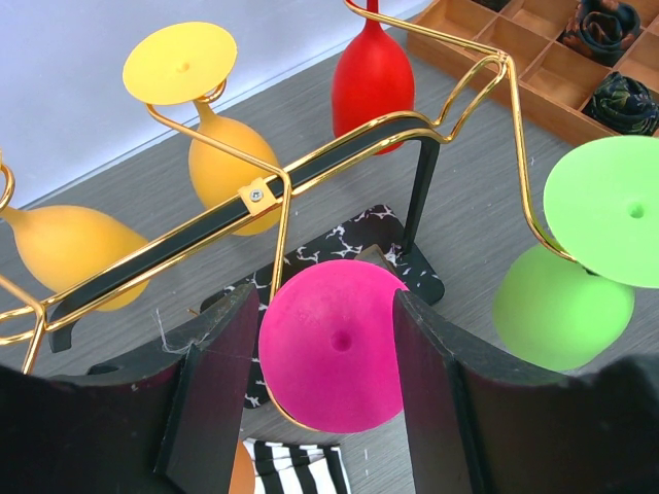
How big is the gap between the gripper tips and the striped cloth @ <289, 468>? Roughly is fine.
Around 34 centimetres
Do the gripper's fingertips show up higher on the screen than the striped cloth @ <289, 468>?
Yes
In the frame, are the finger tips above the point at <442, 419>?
Yes
